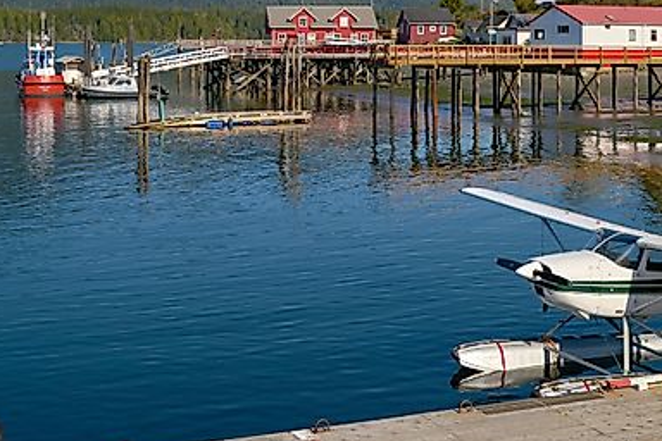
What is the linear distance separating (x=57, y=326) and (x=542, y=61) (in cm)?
5008

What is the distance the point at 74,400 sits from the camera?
23117 millimetres

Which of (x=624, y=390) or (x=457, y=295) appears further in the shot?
(x=457, y=295)

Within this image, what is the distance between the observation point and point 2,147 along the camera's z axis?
2725 inches

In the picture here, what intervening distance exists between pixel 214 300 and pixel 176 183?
22720mm

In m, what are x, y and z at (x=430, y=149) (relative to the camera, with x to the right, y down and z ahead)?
(4.95, -3.57, 63.92)

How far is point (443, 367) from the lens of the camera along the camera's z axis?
24.5 meters

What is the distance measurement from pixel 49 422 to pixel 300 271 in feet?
43.4

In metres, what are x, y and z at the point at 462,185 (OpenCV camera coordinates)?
(5.21, -1.39, 50.44)

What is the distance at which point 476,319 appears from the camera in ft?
92.6

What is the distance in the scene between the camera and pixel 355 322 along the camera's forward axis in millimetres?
28211

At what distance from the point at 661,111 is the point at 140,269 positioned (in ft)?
168

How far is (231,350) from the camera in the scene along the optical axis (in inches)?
1032

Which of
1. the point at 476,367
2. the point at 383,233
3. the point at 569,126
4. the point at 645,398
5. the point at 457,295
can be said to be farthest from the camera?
the point at 569,126

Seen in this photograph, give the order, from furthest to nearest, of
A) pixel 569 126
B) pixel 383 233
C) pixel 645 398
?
pixel 569 126, pixel 383 233, pixel 645 398

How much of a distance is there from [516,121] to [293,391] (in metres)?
50.0

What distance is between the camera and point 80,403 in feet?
75.0

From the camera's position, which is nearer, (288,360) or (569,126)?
(288,360)

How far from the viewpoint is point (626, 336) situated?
22.2 m

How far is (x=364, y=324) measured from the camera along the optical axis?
28042 millimetres

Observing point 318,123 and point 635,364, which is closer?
point 635,364

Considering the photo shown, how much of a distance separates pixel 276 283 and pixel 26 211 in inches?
643

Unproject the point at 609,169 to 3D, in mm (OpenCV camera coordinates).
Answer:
(11804, -2163, 53853)
